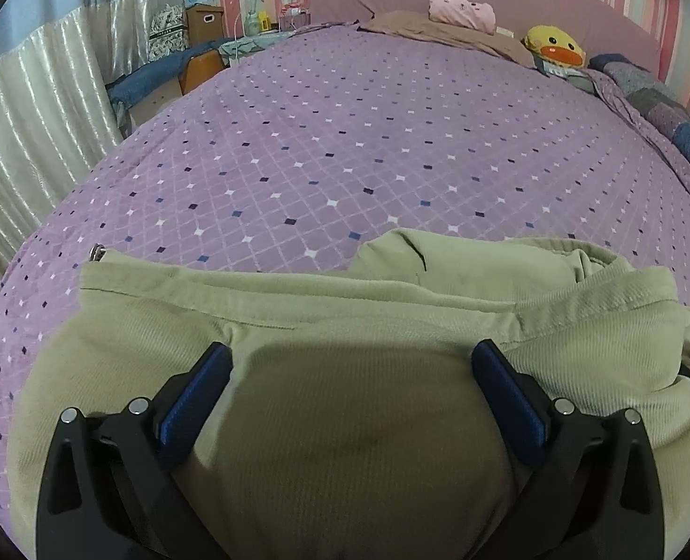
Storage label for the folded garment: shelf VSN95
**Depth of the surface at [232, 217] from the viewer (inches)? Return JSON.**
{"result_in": 8.6}

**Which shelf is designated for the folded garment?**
The folded garment is designated for shelf VSN95.

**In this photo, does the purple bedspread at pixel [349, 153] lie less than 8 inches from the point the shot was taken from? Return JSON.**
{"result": false}

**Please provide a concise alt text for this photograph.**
A gripper's two jaws are positioned at a piece of ribbed fabric lying on a patterned bed.

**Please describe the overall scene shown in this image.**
The view looks across a bed with a purple, diamond-patterned cover, on which a pale olive ribbed garment lies in the foreground between the two jaws of a gripper. A yellow plush toy with an orange beak, a pink item and some folded bedding rest near the headboard. A pale, shiny curtain hangs on the left, with household items in the background beyond it.

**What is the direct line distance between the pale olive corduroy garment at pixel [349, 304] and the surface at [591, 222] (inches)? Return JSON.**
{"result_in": 10.9}

